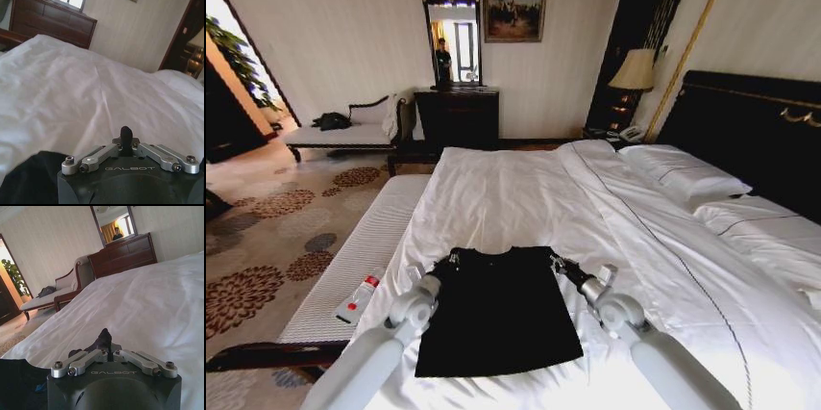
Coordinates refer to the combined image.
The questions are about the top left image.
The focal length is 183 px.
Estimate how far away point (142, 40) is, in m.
3.519
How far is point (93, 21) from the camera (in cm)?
274.8
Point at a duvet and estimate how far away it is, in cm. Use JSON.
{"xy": [82, 92], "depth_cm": 63.1}
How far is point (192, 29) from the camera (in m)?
3.419
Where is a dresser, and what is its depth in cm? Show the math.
Pixel: (50, 19)
Endpoints: (11, 11), (94, 28)
Apparent span = sqrt((94 - 11)^2 + (28 - 11)^2) = 85 px
True span: about 115.8 cm
Depth = focal length * true span / apparent span = 183 * 115.8 / 85 = 249.3 cm
